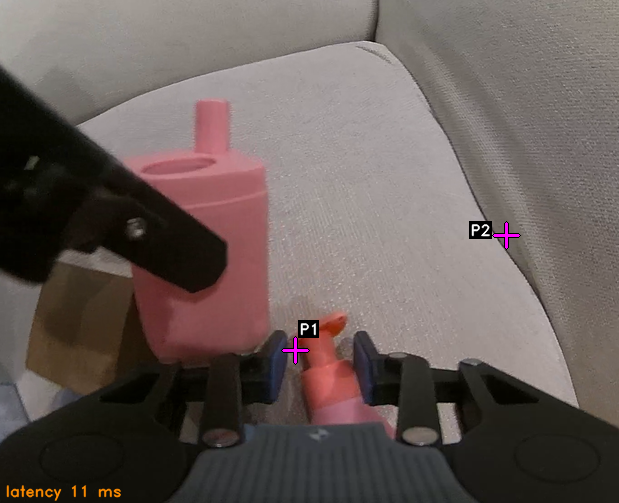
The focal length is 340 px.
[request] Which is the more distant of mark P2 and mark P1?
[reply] Mark P2.
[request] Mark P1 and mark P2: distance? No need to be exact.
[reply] 6 inches.
